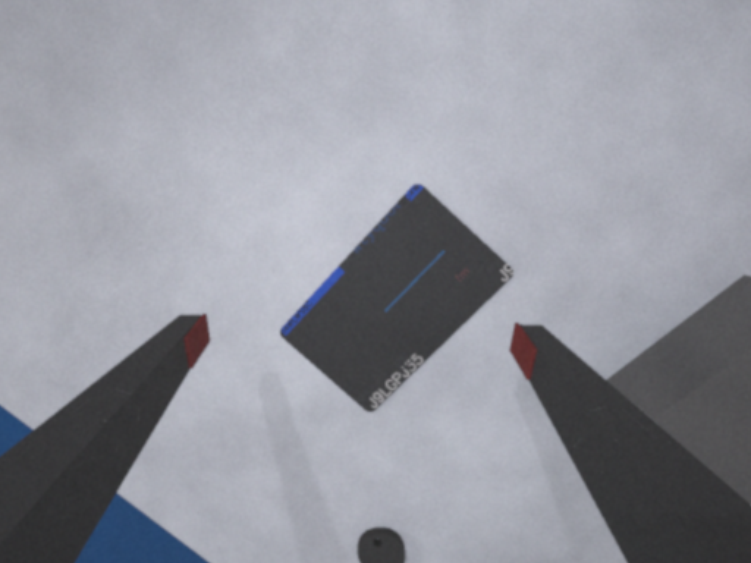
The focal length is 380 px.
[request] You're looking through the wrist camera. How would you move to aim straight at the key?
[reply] right 1.3 centimetres, then down 12.2 centimetres
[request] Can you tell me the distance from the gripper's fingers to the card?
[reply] approximately 3.5 centimetres
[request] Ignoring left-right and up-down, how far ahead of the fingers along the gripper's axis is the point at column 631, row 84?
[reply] approximately 4.6 centimetres
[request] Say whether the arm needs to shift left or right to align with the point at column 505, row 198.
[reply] right
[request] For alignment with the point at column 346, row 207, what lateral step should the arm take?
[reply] left 0.6 centimetres
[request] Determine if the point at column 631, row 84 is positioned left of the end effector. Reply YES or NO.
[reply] NO
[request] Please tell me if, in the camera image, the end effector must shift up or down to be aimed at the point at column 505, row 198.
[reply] up
